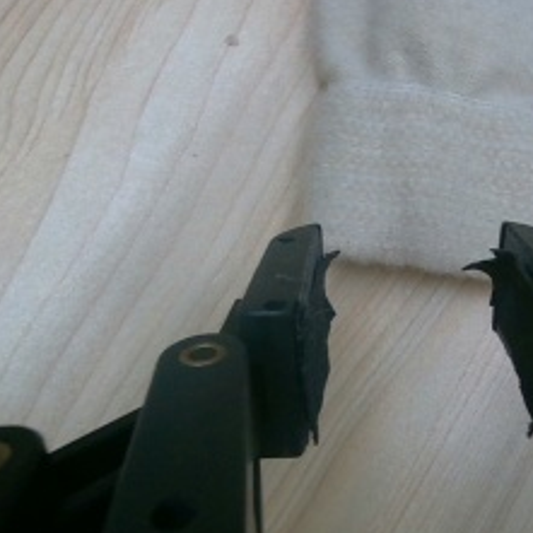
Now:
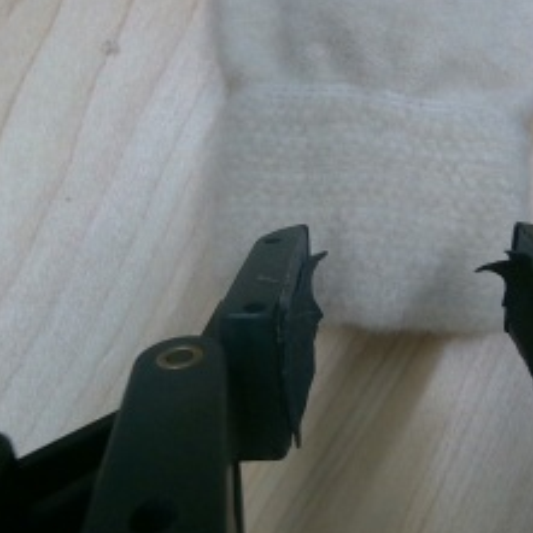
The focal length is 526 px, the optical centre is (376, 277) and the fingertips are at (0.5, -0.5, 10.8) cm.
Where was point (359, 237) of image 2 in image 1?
[422, 199]
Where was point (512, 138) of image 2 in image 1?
out of view
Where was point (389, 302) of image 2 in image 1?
[442, 250]
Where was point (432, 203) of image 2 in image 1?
[478, 179]
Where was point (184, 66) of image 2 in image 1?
[288, 58]
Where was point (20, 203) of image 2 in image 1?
[158, 156]
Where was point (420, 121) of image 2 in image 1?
[472, 116]
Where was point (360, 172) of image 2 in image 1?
[424, 151]
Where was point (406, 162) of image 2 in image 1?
[460, 146]
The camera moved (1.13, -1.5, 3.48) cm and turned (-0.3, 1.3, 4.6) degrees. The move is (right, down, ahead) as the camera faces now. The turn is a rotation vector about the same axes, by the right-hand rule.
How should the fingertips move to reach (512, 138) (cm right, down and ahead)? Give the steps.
Match in image 1: out of view, so can't triangulate
Estimated depth ≈ 13.8 cm
Right of the camera = (x − centre x) × depth ÷ focal length = (512 − 376) × 13.8 ÷ 526 = 3.6 cm
Down from the camera = (y − centre y) × depth ÷ focal length = (138 − 277) × 13.8 ÷ 526 = -3.6 cm
From the fingertips = (right, down, depth) − fingertips = (3.6, -3.6, 13.8) − (0.5, -0.5, 10.8) = (3.1, -3.1, 3.0) cm
Between the fingers? no
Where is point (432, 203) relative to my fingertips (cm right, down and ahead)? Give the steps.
Match in image 1: (478, 179)
Lens distortion: small
Corrected for the turn = (478, 179) rotated by (0.3, -1.3, -4.6) degrees = (458, 169)
Shift in y = 169 − 203 = -34 px
Pixels from centre = 169 − 277 = -108 px
Depth = (focal length × move down − pixels from centre × move ahead) ÷ shift = (526 × (-1.5) − (-108) × 3.48) ÷ (-34) = (-789 − (-375.84)) ÷ (-34) = -413.16 ÷ (-34) = 12.2 cm
Right of the camera = (x − centre x) × depth ÷ focal length = (432 − 376) × 12.2 ÷ 526 = 1.3 cm
Down from the camera = (y − centre y) × depth ÷ focal length = (203 − 277) × 12.2 ÷ 526 = -1.7 cm
From the fingertips = (right, down, depth) − fingertips = (1.3, -1.7, 12.2) − (0.5, -0.5, 10.8) = (0.8, -1.2, 1.4) cm
Between the fingers? no
